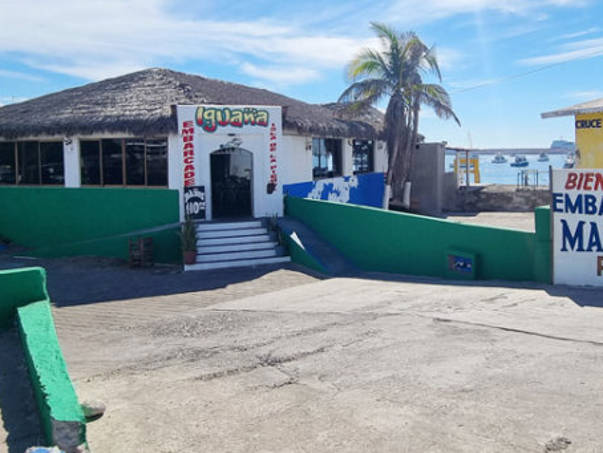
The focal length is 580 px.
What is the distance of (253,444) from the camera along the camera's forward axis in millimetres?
4608

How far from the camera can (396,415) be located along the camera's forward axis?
4878 mm

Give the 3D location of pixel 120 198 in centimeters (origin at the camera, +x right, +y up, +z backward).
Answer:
(-537, 90, -1784)

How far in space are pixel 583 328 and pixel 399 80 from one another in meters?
13.7

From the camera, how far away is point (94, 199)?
18.4m

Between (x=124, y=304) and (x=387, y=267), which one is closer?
(x=124, y=304)

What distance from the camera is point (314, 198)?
1883 centimetres

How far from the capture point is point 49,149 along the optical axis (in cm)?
1926

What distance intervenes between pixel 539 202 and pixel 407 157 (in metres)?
6.55

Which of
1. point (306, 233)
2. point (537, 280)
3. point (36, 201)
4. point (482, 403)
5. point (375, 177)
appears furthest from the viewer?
point (375, 177)

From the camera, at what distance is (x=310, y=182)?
19134 mm

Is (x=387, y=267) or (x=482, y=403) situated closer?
(x=482, y=403)

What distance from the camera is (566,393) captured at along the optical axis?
500cm

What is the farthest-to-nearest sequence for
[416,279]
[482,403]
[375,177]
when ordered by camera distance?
[375,177], [416,279], [482,403]

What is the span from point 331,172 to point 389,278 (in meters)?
9.60

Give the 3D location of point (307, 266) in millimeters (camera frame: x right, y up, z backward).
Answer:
(190, -959, -14641)

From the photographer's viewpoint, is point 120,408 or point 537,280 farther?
point 537,280

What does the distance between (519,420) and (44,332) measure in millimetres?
4567

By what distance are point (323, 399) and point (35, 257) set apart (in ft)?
49.3

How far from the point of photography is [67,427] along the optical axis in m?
4.15

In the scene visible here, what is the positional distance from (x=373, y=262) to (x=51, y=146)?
37.9ft

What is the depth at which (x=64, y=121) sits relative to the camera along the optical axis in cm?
1825

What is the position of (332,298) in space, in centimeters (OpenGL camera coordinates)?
(59, -126, -1050)
